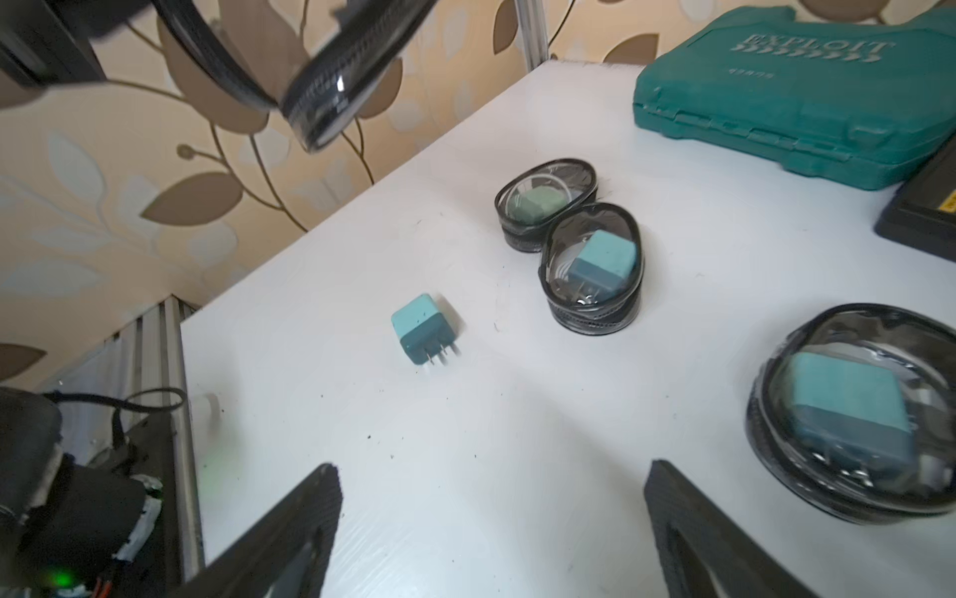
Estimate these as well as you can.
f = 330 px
1. Are the gripper and the loose teal plug adapter aligned to within 2 inches? Reply YES or NO.
NO.
2. Is the gripper going to be short of the loose teal plug adapter even after moving 5 inches in the direction it points? Reply YES or NO.
YES.
